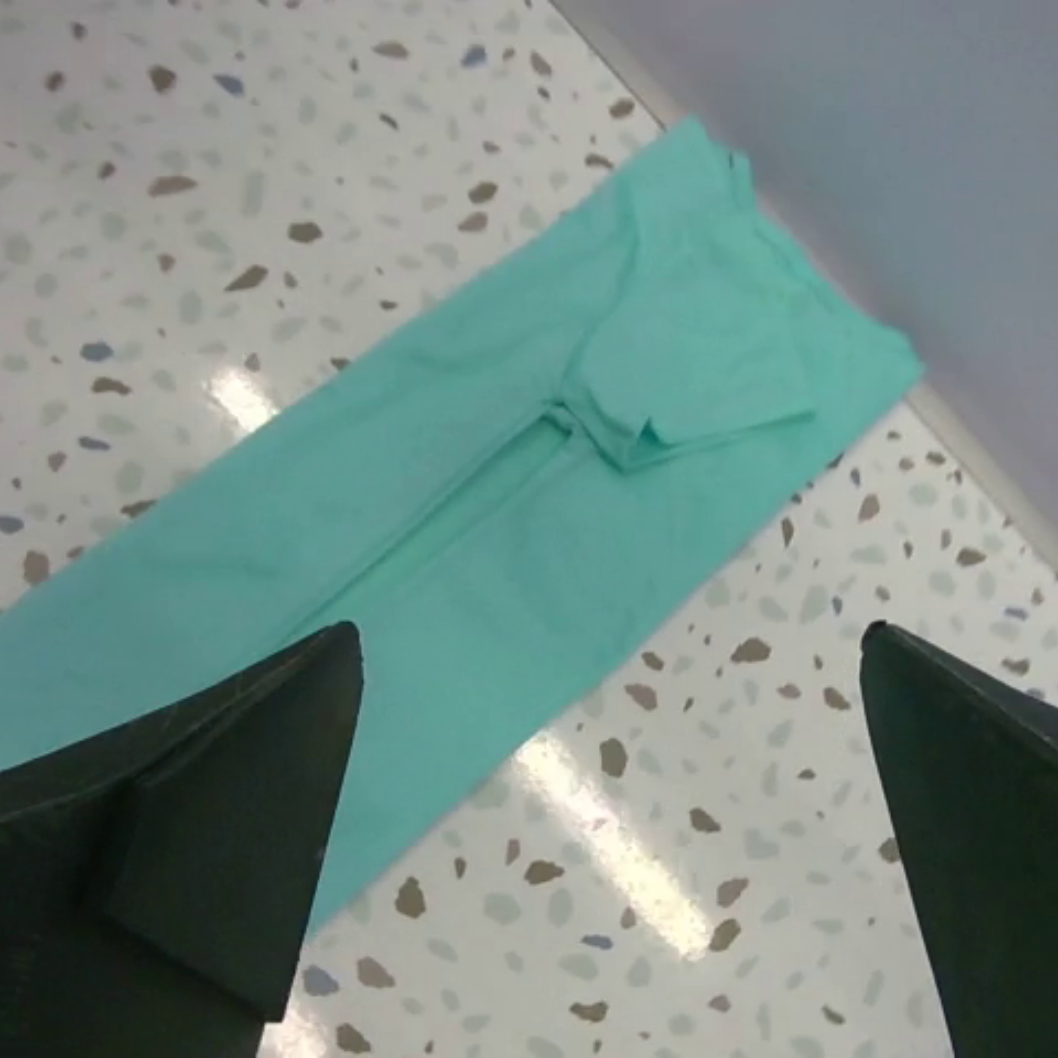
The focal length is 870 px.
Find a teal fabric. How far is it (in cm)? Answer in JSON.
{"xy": [503, 494], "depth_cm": 50.0}
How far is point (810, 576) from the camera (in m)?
0.529
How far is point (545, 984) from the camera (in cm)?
44.6
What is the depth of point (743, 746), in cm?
49.6
